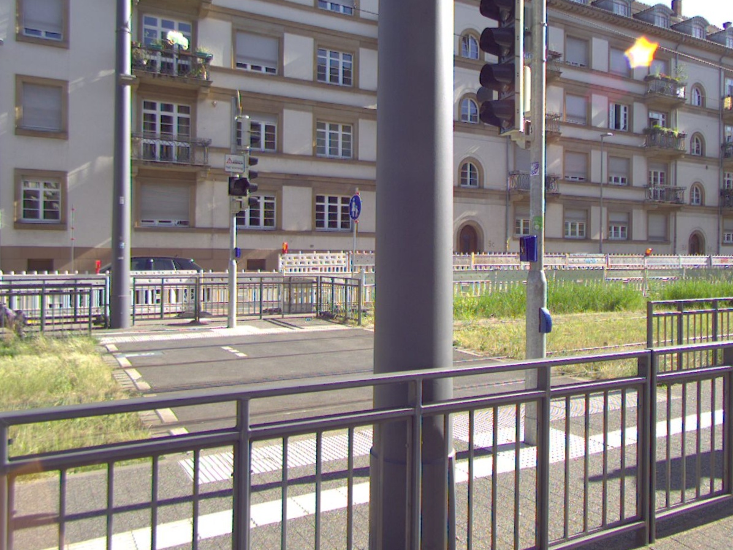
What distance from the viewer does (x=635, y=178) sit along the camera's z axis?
3648 cm

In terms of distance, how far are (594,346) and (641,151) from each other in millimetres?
31415

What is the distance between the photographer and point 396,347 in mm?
9316

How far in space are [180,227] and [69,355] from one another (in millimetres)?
16107

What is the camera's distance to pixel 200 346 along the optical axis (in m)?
9.35

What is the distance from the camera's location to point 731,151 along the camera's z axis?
131ft

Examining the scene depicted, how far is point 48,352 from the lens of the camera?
8.58m

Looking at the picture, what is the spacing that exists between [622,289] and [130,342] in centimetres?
1328

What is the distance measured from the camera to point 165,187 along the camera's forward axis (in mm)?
23856

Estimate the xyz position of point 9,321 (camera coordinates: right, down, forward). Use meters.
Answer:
(-5.78, 0.72, 10.04)

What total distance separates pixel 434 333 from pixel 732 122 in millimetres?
40935

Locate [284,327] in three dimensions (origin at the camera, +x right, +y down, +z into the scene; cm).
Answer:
(-156, 96, 1158)

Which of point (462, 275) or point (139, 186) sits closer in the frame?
point (462, 275)

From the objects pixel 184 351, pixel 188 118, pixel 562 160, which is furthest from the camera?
pixel 562 160

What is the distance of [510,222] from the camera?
3191 centimetres

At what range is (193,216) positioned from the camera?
24234 mm

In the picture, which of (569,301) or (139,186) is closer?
(569,301)

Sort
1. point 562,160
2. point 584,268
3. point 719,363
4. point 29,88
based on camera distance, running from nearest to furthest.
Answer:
point 719,363 → point 584,268 → point 29,88 → point 562,160

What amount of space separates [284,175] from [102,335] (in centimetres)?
1627

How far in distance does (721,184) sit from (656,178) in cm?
591

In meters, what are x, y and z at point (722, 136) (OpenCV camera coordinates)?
(24.81, -9.26, 40.86)

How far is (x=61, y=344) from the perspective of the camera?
9365 mm

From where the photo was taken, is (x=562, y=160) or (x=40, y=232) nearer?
(x=40, y=232)
